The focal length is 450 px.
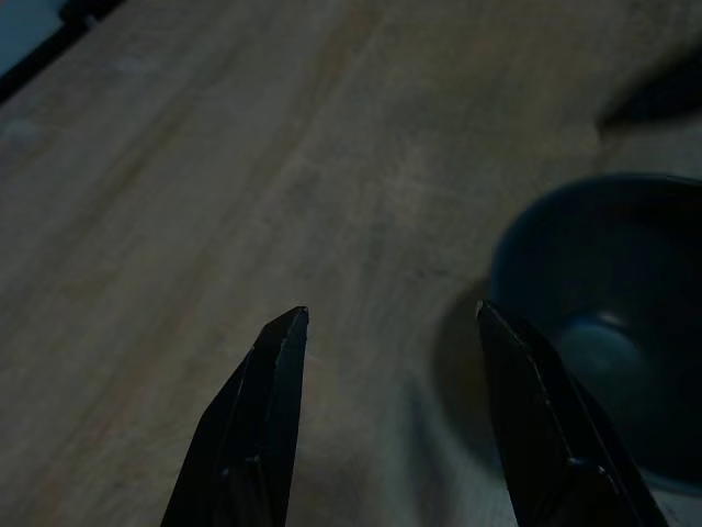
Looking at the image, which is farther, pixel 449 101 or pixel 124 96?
pixel 124 96

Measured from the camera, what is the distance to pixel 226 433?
0.07m

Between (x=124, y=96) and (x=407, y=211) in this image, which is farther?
(x=124, y=96)

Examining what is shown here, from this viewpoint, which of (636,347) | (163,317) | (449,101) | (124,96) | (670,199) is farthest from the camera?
(124,96)

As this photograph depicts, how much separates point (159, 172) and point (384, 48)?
0.562 ft

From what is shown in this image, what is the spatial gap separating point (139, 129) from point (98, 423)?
194 millimetres

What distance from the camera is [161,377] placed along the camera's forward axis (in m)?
0.20

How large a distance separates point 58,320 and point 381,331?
6.59 inches

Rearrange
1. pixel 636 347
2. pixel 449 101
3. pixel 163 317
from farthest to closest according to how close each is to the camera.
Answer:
pixel 449 101, pixel 163 317, pixel 636 347

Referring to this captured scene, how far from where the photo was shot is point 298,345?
99 mm

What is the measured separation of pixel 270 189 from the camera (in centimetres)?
25.3

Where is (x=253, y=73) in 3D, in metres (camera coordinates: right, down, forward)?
(-0.072, -0.133, 0.314)

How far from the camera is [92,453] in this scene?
0.19m

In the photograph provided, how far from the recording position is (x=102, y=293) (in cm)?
23.3

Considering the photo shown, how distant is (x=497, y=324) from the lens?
0.315 ft

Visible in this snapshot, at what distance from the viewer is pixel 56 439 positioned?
0.639ft

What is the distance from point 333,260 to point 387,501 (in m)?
0.11

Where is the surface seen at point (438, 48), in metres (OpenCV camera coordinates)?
(0.055, -0.143, 0.299)

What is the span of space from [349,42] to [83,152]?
0.20 meters

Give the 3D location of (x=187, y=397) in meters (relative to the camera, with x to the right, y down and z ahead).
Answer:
(-0.075, 0.060, 0.196)

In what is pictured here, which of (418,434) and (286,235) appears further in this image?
(286,235)

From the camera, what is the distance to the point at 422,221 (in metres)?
0.23

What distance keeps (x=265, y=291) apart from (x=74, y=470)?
11.0cm
